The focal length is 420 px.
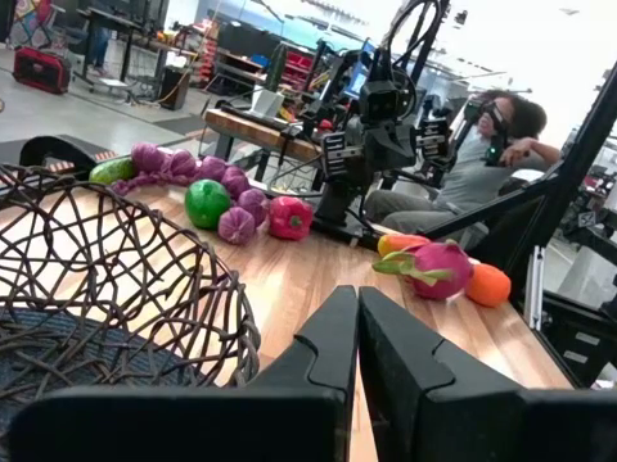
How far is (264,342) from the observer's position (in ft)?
1.376

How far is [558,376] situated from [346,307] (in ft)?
1.956

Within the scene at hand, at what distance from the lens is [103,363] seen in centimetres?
31.7

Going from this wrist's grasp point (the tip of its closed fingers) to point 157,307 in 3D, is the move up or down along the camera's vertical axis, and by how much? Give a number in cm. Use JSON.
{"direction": "down", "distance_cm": 5.4}

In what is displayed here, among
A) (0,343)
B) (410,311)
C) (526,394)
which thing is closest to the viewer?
(526,394)

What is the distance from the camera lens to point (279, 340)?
0.429 meters

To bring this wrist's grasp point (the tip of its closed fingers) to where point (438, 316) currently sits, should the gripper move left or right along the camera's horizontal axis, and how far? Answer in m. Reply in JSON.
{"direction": "right", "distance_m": 0.178}

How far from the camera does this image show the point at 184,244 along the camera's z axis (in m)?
0.562

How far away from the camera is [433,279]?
61.5cm

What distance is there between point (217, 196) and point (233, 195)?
7.4 centimetres

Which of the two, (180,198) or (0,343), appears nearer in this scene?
(0,343)

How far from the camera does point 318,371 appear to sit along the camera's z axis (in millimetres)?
62

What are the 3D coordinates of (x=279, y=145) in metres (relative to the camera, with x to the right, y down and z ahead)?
(-0.124, -0.372, 1.823)

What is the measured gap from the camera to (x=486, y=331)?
24.06 inches

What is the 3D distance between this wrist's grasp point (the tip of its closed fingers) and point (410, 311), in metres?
0.511

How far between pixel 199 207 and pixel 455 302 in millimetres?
435

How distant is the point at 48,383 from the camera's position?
28.3 cm

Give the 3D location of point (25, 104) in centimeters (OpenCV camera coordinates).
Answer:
(-264.6, -118.3, 396.8)

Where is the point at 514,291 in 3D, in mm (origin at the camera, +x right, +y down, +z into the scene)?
(391, 116, 770)

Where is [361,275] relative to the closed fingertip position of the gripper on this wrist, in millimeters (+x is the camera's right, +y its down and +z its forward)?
(70, 50, 548)

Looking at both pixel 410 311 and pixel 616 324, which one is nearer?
pixel 410 311

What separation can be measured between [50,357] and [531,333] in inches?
26.02

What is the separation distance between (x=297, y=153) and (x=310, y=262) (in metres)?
1.244

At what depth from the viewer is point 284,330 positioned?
44.9 centimetres

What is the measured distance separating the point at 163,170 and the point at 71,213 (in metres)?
0.218

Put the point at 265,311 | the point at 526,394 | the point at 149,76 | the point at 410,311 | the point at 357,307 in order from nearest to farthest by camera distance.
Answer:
the point at 526,394 → the point at 357,307 → the point at 265,311 → the point at 410,311 → the point at 149,76
